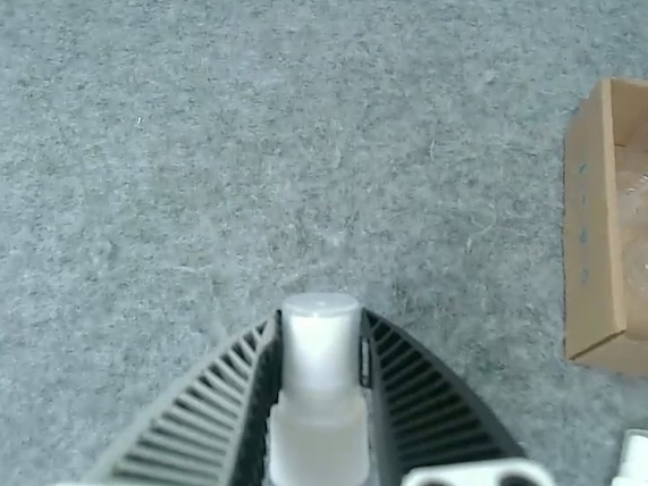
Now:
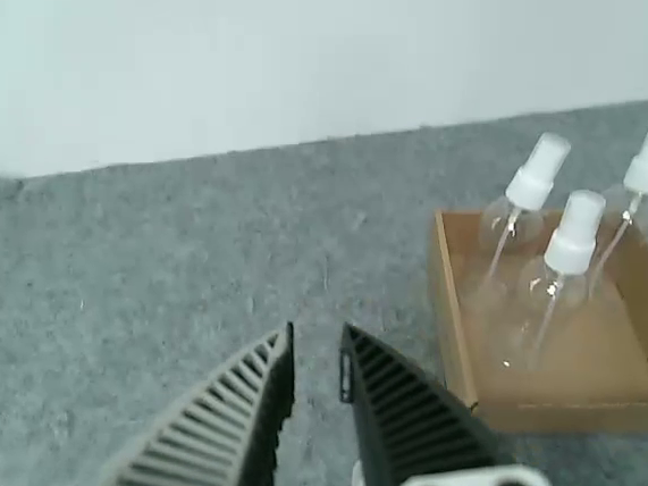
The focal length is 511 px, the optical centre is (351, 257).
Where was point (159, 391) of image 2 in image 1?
[217, 238]
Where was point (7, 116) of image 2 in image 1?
out of view
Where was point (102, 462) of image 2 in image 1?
[144, 305]
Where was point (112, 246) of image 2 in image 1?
[180, 60]
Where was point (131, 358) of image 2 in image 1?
[188, 194]
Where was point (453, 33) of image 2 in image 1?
out of view
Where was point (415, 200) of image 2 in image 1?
[560, 68]
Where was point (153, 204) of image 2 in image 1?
[233, 18]
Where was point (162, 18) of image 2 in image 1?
out of view
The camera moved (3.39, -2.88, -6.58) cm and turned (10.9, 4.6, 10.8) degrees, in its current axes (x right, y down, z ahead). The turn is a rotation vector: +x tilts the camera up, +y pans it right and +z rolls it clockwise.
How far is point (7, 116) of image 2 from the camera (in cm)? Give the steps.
In image 1: out of view, so can't triangulate
Depth ≈ 41.6 cm
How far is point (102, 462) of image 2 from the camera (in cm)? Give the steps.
In image 1: (144, 305)
Lens distortion: small
Corrected for the turn = (144, 305) rotated by (-10.9, -4.6, -10.8) degrees = (107, 455)
Shift in y = 455 − 462 = -7 px, too small to triangulate
Depth ≈ 30.4 cm
